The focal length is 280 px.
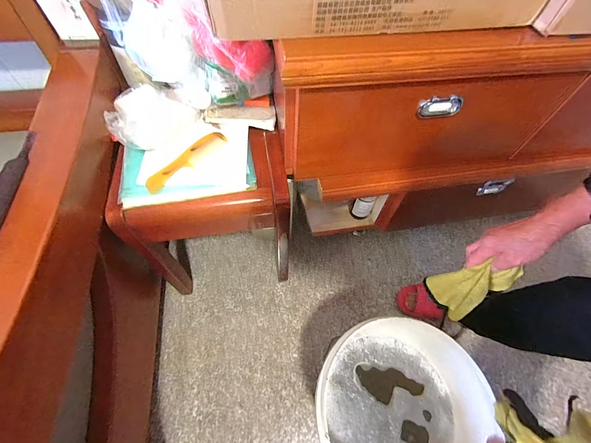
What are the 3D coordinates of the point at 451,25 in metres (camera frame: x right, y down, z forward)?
(0.212, -0.267, 0.380)

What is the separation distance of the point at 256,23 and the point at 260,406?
0.78 metres

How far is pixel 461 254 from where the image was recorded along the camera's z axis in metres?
0.90

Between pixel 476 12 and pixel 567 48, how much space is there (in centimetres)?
14.3

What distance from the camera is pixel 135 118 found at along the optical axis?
506 mm

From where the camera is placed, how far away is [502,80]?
0.42 m

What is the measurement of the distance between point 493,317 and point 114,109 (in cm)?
87.5

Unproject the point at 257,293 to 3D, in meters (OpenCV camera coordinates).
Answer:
(-0.114, 0.216, 0.833)

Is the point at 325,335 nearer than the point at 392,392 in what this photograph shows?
No

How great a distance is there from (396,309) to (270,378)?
1.313 feet

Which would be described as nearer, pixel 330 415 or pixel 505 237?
pixel 505 237

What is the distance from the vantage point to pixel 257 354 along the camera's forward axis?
0.75 meters

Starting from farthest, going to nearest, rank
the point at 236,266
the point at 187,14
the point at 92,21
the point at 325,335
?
1. the point at 236,266
2. the point at 325,335
3. the point at 92,21
4. the point at 187,14

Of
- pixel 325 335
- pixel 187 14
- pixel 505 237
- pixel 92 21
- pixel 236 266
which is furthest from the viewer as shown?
pixel 236 266

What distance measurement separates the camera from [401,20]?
0.36m

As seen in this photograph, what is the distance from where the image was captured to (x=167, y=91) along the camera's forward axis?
57.4 centimetres

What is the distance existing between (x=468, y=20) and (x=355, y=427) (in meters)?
0.70

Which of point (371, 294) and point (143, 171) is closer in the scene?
point (143, 171)

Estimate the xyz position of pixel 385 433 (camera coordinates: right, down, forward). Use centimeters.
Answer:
(17.3, 40.7, 53.5)

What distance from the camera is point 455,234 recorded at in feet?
3.05

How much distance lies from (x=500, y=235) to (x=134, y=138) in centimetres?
61.8

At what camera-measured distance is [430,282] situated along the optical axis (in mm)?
517

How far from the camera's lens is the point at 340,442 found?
52.3cm
